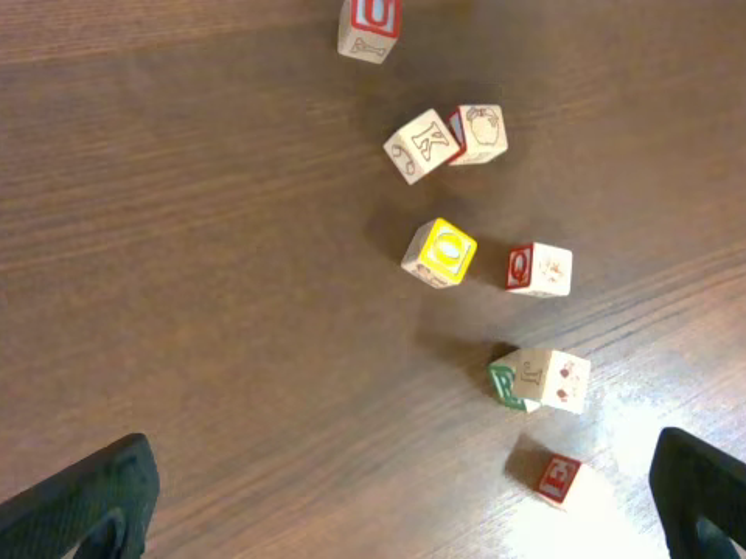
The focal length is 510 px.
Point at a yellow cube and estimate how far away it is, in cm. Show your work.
Pixel: (439, 256)
Opposite edges: (412, 240), (466, 267)
Apparent size = sqrt((466 - 412)^2 + (267 - 240)^2) = 60 px
Actual size: about 3.7 cm
Depth = focal length * actual size / apparent size = 510 * 3.7 / 60 = 31.4 cm
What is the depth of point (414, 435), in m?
0.31
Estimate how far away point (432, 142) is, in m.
0.30
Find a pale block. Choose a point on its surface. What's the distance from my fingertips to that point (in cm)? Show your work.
Where the fingertips would meet: at (402, 458), depth: about 9.5 cm
Pale block: at (421, 146), depth: about 30.3 cm
Ahead = object depth - fingertip depth = 30.3 - 9.5 = 20.8 cm
Right of the fingertips: about 1.0 cm
Down from the fingertips: about -11.4 cm
Distance = sqrt(ahead^2 + right^2 + down^2) = sqrt(20.8^2 + 1.0^2 + (-11.4)^2) = 23.7 cm
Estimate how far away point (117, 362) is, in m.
0.26
